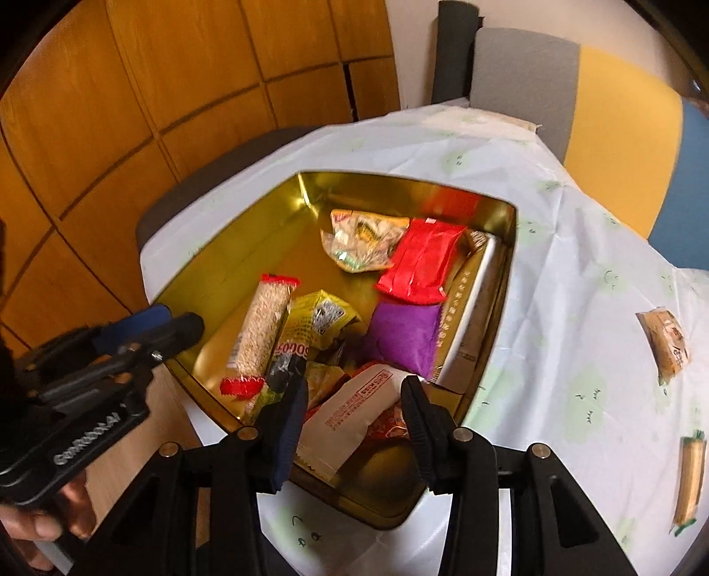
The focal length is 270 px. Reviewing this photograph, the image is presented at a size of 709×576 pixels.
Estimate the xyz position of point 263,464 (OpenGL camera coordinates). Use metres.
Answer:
(-0.026, -0.045, -0.067)

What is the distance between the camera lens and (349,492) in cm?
14.7

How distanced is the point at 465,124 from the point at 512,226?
1.571ft

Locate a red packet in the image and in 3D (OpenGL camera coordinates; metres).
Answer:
[421,262], at (0.058, 0.040, -0.224)

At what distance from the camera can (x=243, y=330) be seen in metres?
0.209

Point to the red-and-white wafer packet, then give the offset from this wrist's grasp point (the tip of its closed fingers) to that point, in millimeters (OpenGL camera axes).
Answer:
(354, 419), offset (0, -26, -16)

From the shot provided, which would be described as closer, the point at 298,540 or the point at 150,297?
the point at 298,540

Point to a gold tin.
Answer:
(496, 310)

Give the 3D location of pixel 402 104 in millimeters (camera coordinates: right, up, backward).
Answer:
(266, 1094, -1140)

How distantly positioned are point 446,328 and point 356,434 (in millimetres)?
102

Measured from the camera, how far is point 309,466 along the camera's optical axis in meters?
0.133

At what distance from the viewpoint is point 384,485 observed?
0.146 metres

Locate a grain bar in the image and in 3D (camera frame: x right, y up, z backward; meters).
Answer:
(262, 328), at (-0.073, -0.015, -0.211)

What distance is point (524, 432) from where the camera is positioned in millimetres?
148

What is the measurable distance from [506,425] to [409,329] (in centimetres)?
9.8

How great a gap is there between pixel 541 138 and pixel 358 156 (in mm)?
662

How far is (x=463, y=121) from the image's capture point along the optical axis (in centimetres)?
51.4

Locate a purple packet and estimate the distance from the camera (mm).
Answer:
(406, 336), 176 mm

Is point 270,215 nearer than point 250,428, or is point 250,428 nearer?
point 250,428

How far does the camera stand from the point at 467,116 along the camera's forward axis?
548mm

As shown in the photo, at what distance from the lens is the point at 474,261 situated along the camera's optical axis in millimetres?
215

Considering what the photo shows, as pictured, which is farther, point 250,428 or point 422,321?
point 422,321
